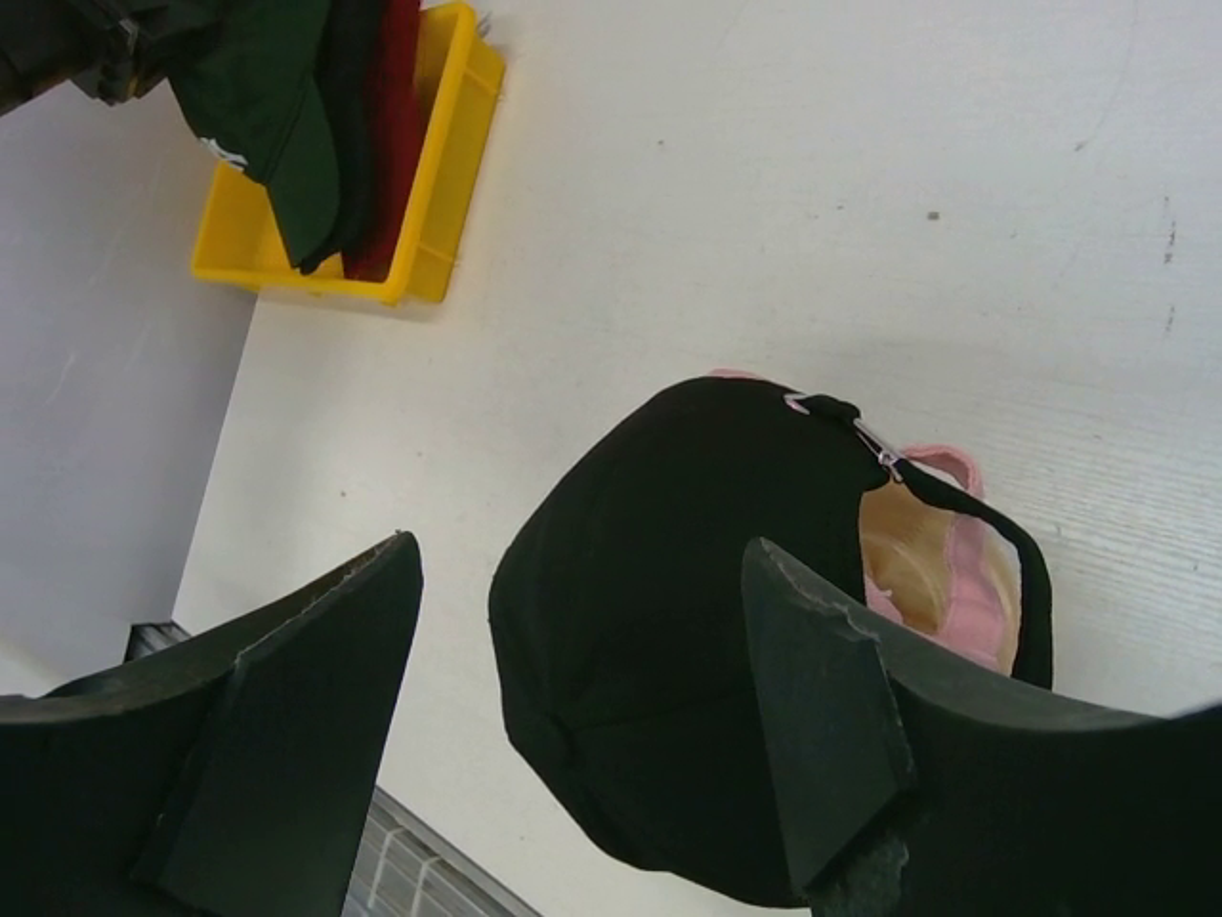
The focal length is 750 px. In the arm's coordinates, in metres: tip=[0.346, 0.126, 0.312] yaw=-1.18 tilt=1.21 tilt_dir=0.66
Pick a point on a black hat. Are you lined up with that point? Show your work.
Black hat: at (669, 631)
Spot straight below the gripper: (716, 577)
Error right in the picture ≈ -0.012 m
Error up in the picture ≈ -0.013 m
Picture right, in the arm's axes = (cos(yaw), sin(yaw)) = (cos(-1.18), sin(-1.18)) = (0.381, -0.925)
Picture up, in the arm's axes = (-sin(yaw), cos(yaw)) = (0.925, 0.381)
Move = error right · picture right + error up · picture up = -0.012 · (0.381, -0.925) + (-0.013) · (0.925, 0.381) = (-0.017, 0.006) m
Target = tip + move = (0.346, 0.126) + (-0.017, 0.006) = (0.329, 0.132) m
Length of the move = √((-0.017)² + 0.006²) = 0.018 m
Lined up (within 0.02 m)? 0.018 < 0.02, so yes
